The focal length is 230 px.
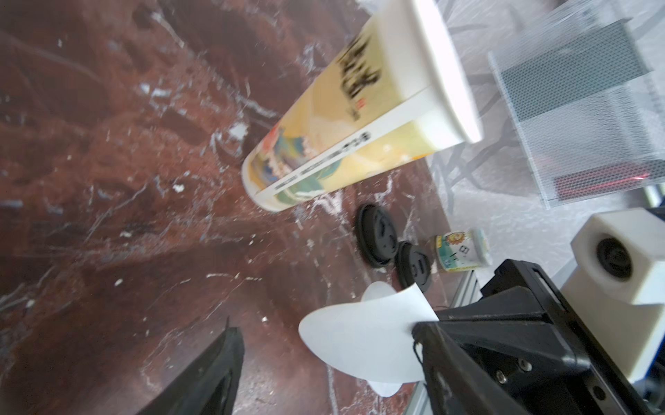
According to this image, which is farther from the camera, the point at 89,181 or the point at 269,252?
the point at 269,252

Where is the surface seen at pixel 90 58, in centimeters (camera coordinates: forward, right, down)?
(15.0, -15.5, -9.0)

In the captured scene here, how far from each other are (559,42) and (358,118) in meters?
0.606

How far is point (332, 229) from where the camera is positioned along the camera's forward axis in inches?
11.04

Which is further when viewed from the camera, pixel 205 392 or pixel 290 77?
pixel 290 77

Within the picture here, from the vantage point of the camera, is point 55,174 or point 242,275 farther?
point 242,275

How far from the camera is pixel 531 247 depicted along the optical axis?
1.971 ft

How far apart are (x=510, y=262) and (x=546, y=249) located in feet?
1.879

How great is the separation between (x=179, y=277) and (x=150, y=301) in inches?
0.74

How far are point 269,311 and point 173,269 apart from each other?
0.079m

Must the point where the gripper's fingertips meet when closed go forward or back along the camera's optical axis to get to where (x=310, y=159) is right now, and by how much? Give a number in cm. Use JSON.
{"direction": "forward", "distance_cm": 5.7}

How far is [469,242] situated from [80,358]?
1.787 ft

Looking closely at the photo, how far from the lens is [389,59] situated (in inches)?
4.07

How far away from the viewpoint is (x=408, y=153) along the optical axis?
0.128 meters

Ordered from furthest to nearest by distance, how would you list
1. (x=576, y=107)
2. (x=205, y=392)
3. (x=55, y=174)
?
(x=576, y=107), (x=55, y=174), (x=205, y=392)

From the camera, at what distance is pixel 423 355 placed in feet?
0.305

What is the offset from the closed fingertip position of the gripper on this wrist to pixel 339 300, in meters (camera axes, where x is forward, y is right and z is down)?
(0.161, 0.009, 0.046)

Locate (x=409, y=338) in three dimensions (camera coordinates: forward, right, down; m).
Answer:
(0.156, 0.052, 0.083)

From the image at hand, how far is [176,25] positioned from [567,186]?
2.216 feet

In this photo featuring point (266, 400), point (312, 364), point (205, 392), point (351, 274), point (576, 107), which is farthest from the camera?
point (576, 107)

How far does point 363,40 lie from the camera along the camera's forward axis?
11.5 cm

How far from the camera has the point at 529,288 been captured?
0.531 ft

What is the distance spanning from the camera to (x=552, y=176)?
0.481m

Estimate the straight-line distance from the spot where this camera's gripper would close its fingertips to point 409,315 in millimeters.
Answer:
74

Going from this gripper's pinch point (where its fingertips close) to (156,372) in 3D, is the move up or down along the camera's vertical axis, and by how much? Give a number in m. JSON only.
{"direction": "down", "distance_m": 0.039}

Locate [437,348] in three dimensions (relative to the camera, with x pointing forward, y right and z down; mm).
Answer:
(80, 37, 46)

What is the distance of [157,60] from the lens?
0.181 metres
